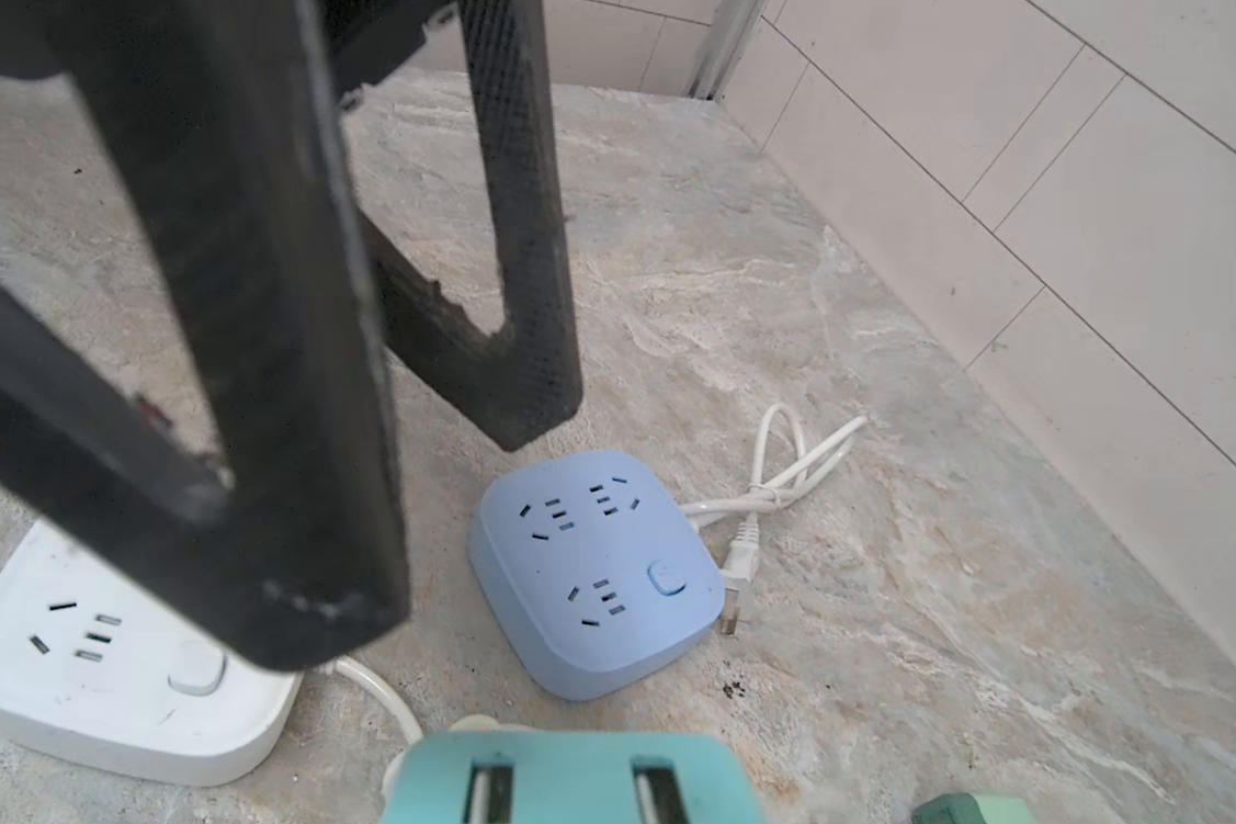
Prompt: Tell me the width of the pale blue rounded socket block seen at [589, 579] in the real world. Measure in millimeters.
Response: roughly 100 mm

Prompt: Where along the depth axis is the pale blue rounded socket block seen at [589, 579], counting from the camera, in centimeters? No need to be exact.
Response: roughly 31 cm

